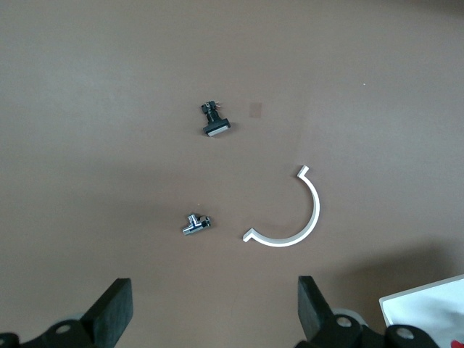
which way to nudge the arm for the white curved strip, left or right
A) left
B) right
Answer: B
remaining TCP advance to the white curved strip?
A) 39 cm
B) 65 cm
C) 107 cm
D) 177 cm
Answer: A
